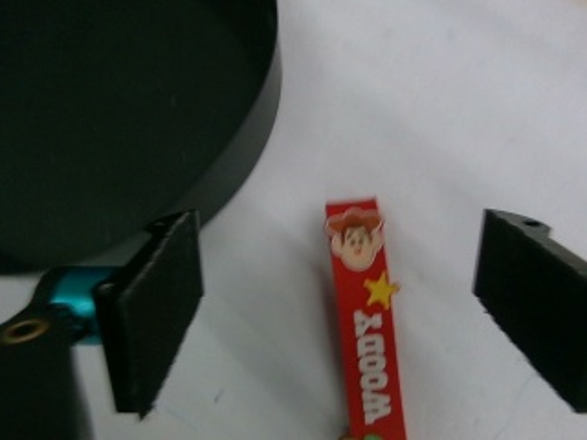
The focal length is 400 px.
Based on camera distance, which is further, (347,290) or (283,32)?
(283,32)

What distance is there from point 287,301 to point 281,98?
0.239 feet

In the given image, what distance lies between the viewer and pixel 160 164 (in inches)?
5.43

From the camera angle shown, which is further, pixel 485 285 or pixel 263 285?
pixel 263 285

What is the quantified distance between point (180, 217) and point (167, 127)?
0.204ft

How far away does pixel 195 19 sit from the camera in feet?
0.491

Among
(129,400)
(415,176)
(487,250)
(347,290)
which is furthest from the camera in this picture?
(415,176)

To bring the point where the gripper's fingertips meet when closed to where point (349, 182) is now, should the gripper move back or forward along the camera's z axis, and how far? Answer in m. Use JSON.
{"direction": "forward", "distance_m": 0.025}

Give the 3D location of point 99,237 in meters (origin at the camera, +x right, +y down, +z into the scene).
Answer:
(-0.065, 0.006, 0.135)

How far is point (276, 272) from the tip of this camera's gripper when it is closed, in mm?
27

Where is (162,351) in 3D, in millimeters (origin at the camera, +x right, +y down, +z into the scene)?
(-25, 25, 76)

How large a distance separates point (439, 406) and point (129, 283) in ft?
0.333

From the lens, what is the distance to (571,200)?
13.3cm

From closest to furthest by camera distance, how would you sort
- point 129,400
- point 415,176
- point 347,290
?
point 129,400
point 347,290
point 415,176

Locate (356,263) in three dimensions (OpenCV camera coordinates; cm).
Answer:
(1.8, 1.3, 11.6)

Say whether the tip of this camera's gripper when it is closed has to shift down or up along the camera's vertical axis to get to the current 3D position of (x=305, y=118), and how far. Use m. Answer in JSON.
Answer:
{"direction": "up", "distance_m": 0.043}

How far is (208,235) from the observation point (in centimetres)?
13.5

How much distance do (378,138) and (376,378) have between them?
0.079 m

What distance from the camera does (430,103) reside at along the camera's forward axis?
0.143 metres

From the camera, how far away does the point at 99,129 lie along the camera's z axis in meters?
0.143

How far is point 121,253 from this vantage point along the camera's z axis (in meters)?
0.107

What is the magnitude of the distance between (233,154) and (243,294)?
0.150ft

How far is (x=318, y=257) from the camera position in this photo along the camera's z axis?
0.132 meters

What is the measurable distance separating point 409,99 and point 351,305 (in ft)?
0.255

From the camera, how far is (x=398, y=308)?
0.128m

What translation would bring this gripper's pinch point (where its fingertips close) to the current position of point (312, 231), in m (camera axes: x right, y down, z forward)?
(-0.003, -0.002, 0.022)

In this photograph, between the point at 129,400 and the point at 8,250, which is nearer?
the point at 129,400
